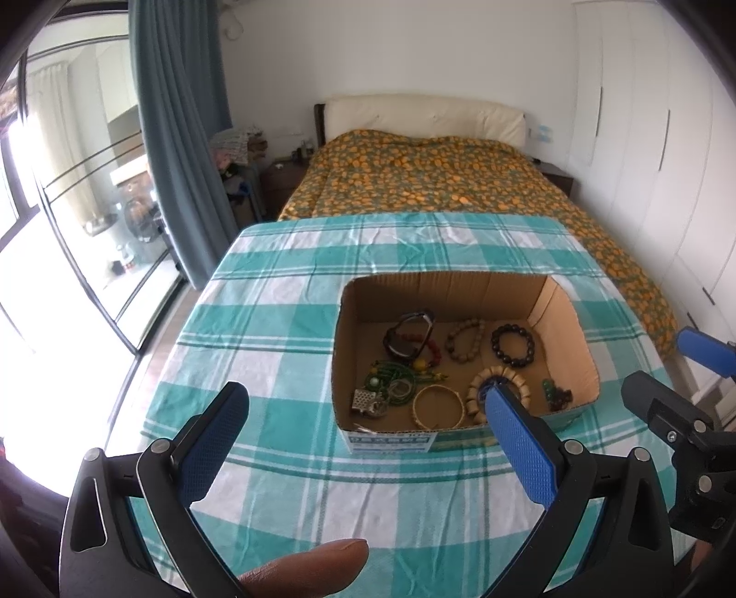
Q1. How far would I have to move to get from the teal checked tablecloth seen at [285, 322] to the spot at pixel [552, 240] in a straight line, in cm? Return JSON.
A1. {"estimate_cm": 62.2}

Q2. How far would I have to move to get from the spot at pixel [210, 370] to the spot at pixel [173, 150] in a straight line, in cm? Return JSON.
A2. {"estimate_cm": 150.2}

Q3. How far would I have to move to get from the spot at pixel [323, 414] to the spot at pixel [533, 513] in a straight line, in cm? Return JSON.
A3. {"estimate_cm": 28.0}

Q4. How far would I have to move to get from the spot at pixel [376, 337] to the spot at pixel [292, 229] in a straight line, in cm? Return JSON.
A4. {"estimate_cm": 40.1}

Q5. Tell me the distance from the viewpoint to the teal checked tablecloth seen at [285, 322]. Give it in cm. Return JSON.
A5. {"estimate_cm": 44.0}

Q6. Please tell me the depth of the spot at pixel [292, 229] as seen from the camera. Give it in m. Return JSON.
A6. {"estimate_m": 0.664}

